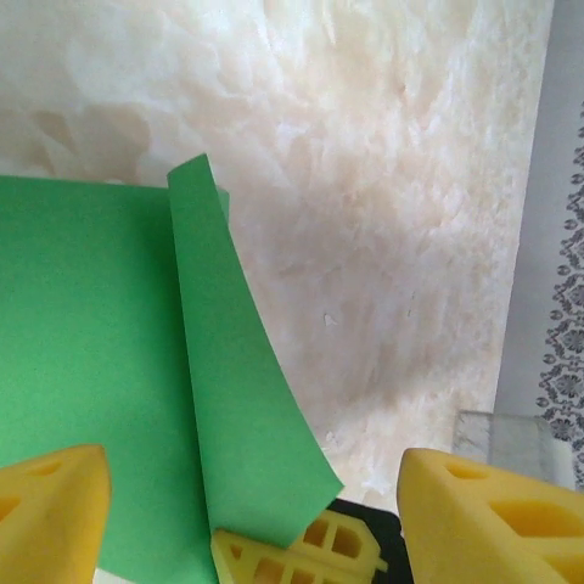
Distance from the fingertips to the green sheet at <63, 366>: 3.2 inches.
